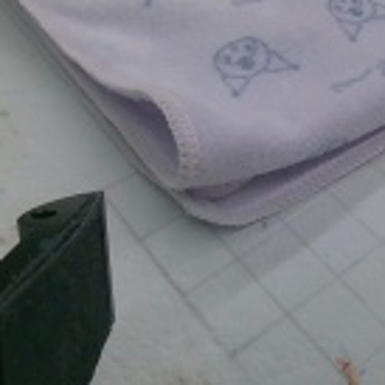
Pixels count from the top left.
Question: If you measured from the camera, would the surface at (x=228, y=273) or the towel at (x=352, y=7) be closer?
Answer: surface at (x=228, y=273)

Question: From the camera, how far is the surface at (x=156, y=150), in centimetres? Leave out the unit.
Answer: 19.4

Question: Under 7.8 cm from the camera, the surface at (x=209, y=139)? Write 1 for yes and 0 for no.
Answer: 0

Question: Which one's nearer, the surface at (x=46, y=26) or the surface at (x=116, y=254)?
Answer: surface at (x=116, y=254)

